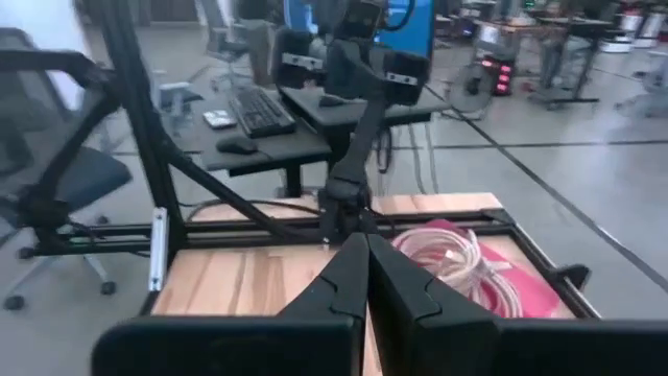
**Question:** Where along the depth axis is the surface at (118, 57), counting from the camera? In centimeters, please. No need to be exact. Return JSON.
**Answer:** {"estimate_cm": 45}

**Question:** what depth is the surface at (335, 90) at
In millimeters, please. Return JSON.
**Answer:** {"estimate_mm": 400}

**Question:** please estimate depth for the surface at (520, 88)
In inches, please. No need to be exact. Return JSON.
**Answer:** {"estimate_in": 183}

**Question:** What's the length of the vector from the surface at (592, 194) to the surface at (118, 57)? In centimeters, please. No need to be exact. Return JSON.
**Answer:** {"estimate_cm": 301}

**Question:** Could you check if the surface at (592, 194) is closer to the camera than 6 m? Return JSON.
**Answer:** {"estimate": true}

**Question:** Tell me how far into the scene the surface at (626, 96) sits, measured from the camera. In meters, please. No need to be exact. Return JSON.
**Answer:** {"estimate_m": 4.18}

